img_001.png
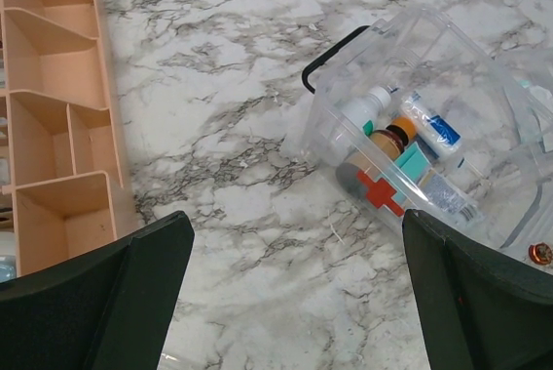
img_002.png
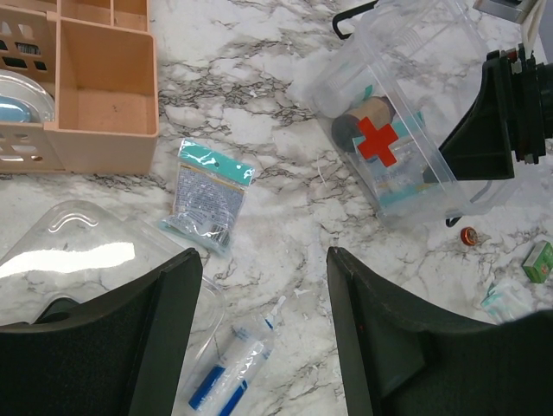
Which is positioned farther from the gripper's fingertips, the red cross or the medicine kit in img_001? The medicine kit
